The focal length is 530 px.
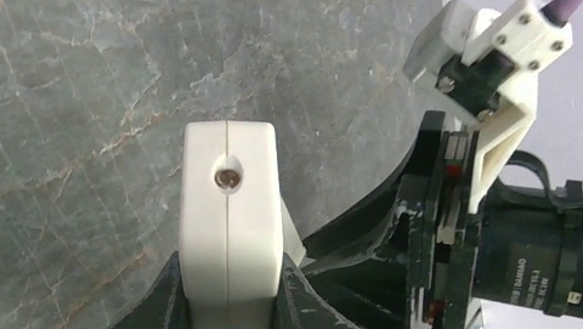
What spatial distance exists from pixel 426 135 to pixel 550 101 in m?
0.502

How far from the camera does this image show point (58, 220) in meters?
0.186

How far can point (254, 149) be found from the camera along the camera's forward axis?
0.367 feet

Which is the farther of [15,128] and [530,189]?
[530,189]

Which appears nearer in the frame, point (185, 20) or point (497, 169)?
point (497, 169)

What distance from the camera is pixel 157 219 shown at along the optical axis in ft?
0.753

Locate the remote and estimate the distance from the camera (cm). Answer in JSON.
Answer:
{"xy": [231, 198], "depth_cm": 10.7}

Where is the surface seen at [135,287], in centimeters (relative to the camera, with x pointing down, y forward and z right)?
(5.2, 21.5, -6.7)

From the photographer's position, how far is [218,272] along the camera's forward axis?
0.348 ft

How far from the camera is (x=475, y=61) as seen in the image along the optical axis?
0.644 feet

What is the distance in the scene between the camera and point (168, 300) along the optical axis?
103 millimetres

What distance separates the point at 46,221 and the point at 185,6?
0.131 m

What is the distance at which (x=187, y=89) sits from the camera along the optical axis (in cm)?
25.7

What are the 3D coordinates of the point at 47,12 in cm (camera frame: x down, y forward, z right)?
(-5.7, 19.2, -9.1)

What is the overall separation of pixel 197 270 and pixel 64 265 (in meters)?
0.105

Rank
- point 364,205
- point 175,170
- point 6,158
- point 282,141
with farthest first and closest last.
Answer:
point 282,141 → point 364,205 → point 175,170 → point 6,158

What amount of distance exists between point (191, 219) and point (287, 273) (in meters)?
0.029

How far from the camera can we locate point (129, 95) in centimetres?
22.3
